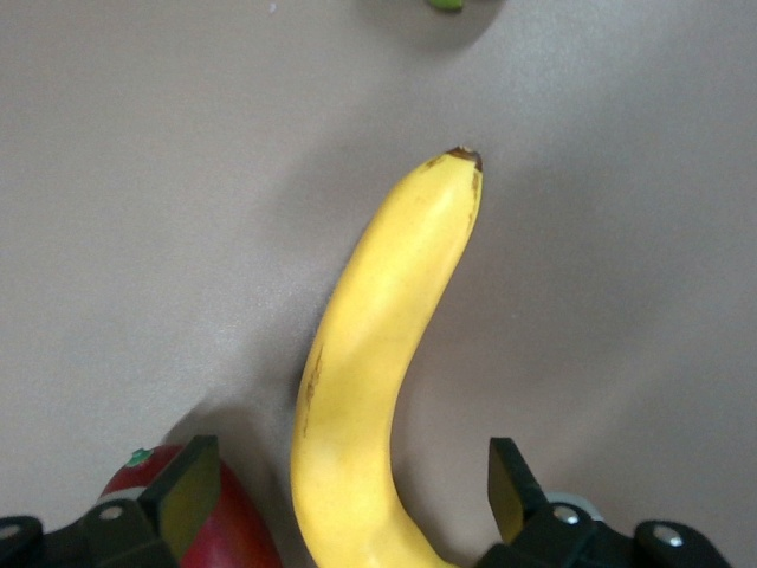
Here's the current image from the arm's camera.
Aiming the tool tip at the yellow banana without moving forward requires 0.1 cm right and 2.5 cm down.
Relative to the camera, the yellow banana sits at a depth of 16.8 cm.
